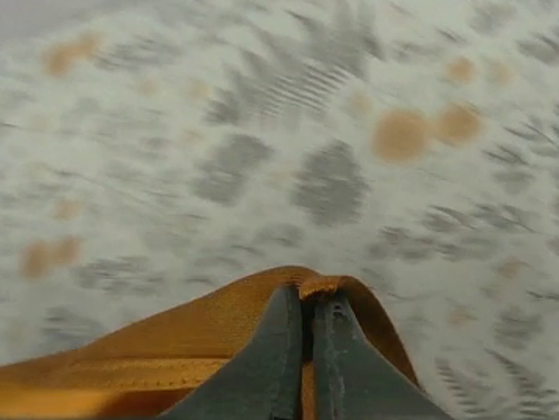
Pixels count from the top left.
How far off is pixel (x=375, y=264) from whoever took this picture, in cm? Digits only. 44.0
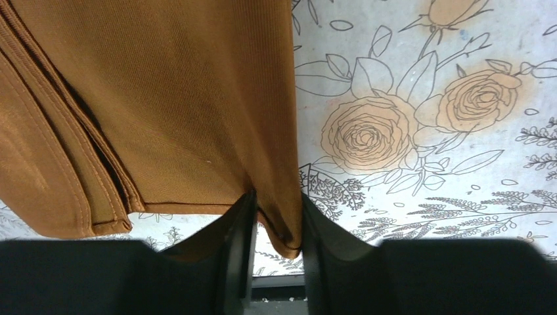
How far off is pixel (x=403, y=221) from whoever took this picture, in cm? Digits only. 15.2
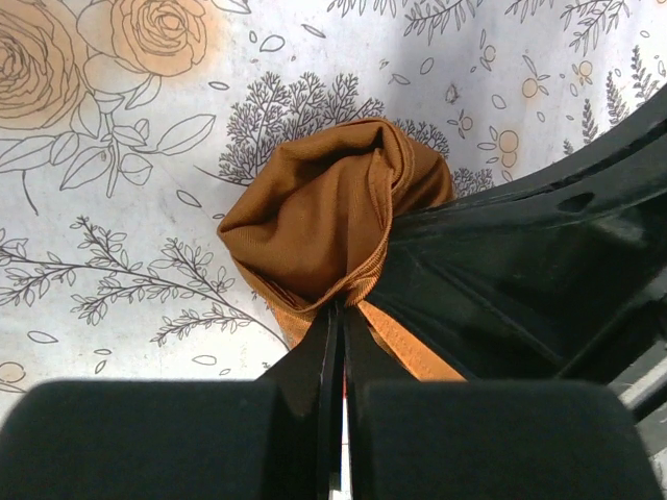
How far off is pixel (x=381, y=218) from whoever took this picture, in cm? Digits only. 13.7
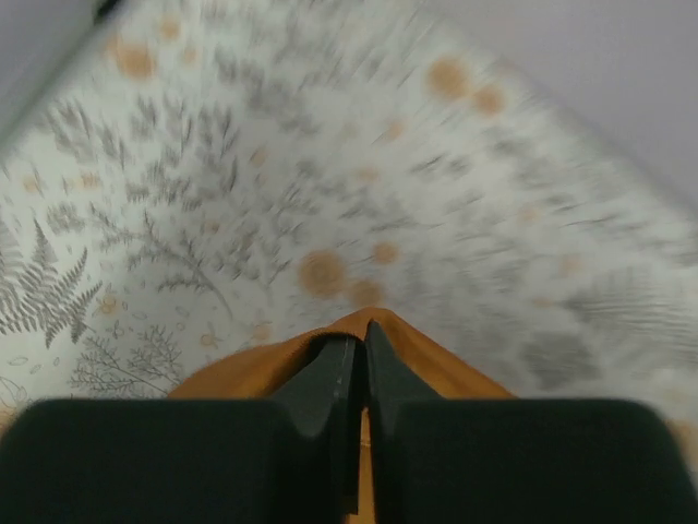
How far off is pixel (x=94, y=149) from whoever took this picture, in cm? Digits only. 37.0
